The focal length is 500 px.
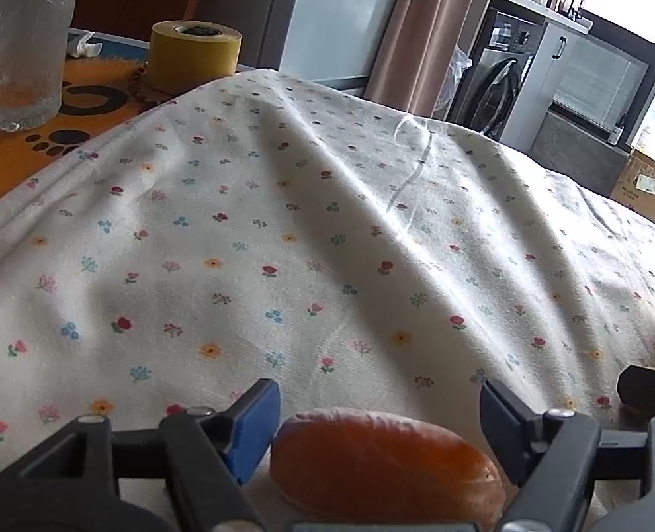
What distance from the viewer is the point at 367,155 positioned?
0.356 metres

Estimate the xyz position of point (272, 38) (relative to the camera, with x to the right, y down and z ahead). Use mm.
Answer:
(-112, -427, 858)

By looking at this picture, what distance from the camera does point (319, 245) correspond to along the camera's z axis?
248 mm

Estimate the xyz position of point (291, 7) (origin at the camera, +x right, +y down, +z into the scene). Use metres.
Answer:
(-0.076, -0.470, 0.811)

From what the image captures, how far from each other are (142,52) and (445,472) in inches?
19.13

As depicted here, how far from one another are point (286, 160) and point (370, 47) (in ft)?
2.941

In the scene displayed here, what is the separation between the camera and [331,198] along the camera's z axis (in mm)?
271

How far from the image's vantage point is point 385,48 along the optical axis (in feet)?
3.540

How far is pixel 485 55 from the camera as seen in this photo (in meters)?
1.481

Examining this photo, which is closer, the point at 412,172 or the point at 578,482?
the point at 578,482

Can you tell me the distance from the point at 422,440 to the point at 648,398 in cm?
12.4

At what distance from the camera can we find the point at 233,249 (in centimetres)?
22.9

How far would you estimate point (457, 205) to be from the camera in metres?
0.326

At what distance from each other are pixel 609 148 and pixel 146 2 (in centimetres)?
240.4

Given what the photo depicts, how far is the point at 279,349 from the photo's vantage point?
187 mm

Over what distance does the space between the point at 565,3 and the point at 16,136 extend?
2653 millimetres

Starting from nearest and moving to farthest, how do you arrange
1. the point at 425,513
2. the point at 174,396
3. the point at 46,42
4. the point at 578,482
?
1. the point at 578,482
2. the point at 425,513
3. the point at 174,396
4. the point at 46,42

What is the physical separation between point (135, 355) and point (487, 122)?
6.255 feet

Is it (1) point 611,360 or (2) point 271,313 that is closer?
(2) point 271,313

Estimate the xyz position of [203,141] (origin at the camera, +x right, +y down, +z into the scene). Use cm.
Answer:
(-7.9, -7.8, 29.8)

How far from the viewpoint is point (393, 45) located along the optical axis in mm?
1074

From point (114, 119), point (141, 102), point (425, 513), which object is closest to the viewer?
point (425, 513)

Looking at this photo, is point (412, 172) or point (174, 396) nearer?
point (174, 396)
